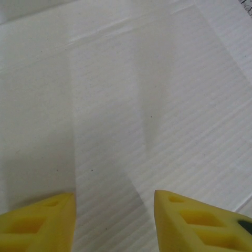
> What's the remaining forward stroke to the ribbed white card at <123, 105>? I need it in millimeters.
39 millimeters
